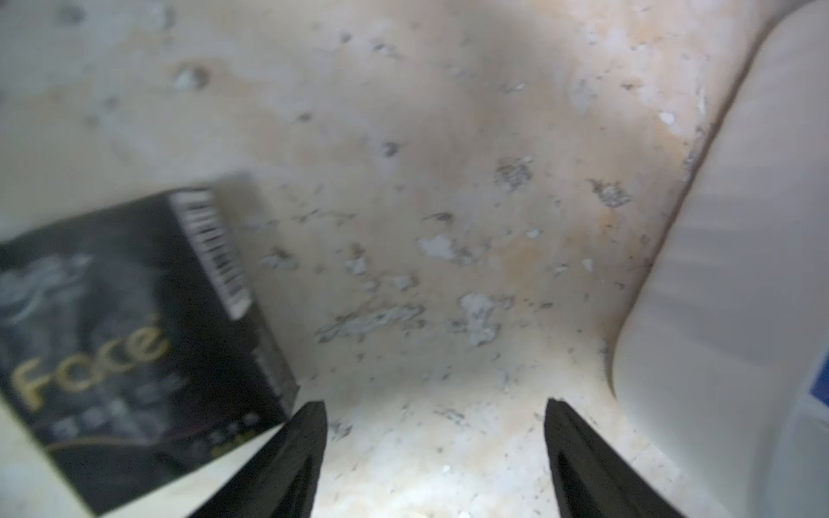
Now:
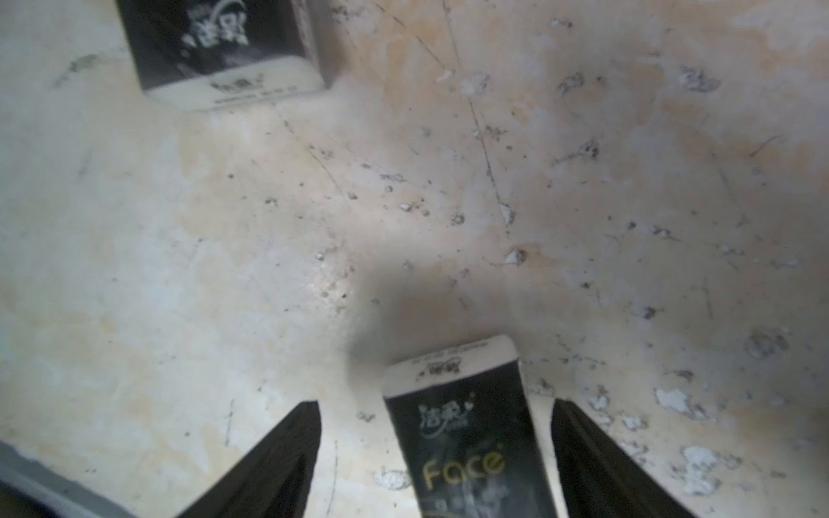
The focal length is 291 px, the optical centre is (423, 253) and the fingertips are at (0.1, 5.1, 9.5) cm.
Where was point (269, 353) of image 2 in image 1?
out of view
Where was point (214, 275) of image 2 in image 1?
out of view
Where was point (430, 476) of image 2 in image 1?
[33, 386]
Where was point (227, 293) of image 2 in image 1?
out of view
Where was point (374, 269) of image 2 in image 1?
out of view
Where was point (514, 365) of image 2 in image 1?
[165, 197]
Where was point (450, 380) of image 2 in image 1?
[43, 225]
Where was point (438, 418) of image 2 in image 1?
[20, 288]
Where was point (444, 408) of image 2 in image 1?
[30, 271]
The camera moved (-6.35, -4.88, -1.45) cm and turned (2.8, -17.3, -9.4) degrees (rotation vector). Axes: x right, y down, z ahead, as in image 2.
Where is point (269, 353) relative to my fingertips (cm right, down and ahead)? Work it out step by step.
Match in image 1: out of view, so can't triangulate
Depth by eye: about 11.4 cm
Right of the camera: about -6.1 cm
Down from the camera: about 3.7 cm
Offset = (right, down, depth) - fingertips = (-6.1, 3.7, 11.4) - (0.1, 5.1, 9.5) = (-6.2, -1.4, 1.9) cm
Between the fingers? no
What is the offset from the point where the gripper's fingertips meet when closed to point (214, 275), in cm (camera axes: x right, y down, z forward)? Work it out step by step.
Match in image 1: out of view, so can't triangulate
Depth by eye: about 10.9 cm
Right of the camera = (x - centre x) * depth / focal length = (214 - 423) * 10.9 / 291 = -7.8 cm
Down from the camera = (y - centre y) * depth / focal length = (275 - 253) * 10.9 / 291 = 0.8 cm
Offset = (right, down, depth) - fingertips = (-7.8, 0.8, 10.9) - (0.1, 5.1, 9.5) = (-7.9, -4.3, 1.4) cm
Between the fingers? no
